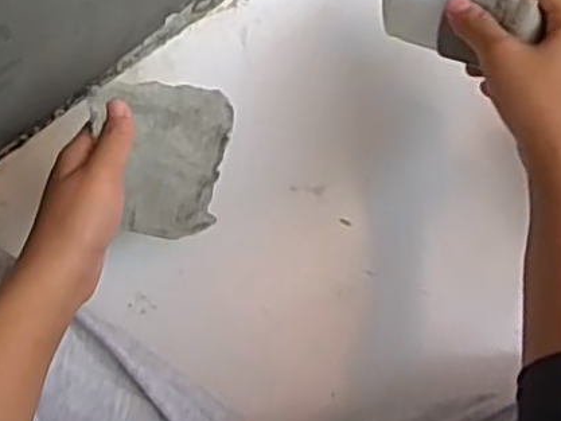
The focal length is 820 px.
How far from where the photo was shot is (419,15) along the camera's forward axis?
0.559 metres

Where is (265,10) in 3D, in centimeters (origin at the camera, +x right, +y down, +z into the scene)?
(-1.2, -15.5, 62.7)

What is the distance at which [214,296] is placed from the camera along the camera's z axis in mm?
598

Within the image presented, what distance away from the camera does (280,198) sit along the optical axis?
2.017 feet

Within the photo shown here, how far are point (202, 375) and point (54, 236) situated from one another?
198 mm

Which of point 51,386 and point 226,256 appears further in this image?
point 226,256

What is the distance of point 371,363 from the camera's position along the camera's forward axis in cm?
59.7

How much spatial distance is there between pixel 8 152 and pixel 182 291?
16.4cm

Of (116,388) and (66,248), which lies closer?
(66,248)

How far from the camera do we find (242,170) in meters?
0.617

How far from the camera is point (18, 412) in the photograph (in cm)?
41.3

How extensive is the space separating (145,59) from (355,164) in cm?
17.7

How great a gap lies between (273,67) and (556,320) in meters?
0.284

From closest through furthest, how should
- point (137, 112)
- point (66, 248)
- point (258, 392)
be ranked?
1. point (66, 248)
2. point (137, 112)
3. point (258, 392)

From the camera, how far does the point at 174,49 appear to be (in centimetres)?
62.0

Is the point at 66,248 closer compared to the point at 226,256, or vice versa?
the point at 66,248

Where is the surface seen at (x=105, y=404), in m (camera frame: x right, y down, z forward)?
(-0.102, 0.112, 0.474)

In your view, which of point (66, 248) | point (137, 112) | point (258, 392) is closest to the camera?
point (66, 248)

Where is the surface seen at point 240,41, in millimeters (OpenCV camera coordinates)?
(-32, -130, 624)

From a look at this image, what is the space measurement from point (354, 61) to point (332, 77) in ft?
0.068

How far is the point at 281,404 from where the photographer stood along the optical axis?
585 millimetres

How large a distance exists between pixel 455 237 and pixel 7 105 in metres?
0.338

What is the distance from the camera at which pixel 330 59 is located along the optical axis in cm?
62.6
